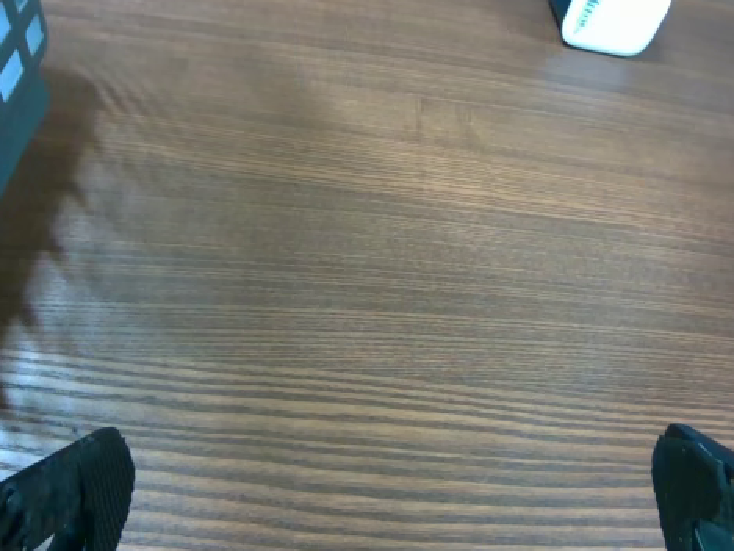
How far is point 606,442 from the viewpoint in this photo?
243mm

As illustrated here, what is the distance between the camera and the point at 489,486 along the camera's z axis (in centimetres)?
22.3

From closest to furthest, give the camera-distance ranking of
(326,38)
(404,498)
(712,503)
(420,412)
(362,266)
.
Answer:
(712,503), (404,498), (420,412), (362,266), (326,38)

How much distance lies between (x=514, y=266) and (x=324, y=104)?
0.555ft

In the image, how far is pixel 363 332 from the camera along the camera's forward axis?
0.26 metres

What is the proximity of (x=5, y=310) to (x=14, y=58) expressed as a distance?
11.6 centimetres

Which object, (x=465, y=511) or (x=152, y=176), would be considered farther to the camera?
(x=152, y=176)

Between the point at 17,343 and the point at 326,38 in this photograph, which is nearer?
the point at 17,343

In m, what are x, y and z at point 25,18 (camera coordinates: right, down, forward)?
(-0.161, -0.122, 0.247)

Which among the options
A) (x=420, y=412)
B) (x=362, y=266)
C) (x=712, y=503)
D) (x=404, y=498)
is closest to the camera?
(x=712, y=503)

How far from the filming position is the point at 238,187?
0.29 meters

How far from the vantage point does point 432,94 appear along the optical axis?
0.38m

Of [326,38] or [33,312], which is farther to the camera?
[326,38]

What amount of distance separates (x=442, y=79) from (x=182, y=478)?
324mm

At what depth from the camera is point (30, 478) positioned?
0.07 metres

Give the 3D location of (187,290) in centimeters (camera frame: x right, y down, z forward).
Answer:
(-8.7, 0.7, 25.3)

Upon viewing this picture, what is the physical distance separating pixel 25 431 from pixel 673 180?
42.2 centimetres

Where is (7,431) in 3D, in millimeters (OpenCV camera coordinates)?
(-142, 61, 207)

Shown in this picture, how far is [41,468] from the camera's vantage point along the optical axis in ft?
0.26

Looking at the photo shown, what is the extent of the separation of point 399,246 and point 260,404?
117 mm

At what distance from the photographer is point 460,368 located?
0.831 feet

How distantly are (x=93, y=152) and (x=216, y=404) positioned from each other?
0.17 meters

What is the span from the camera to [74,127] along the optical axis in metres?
0.30
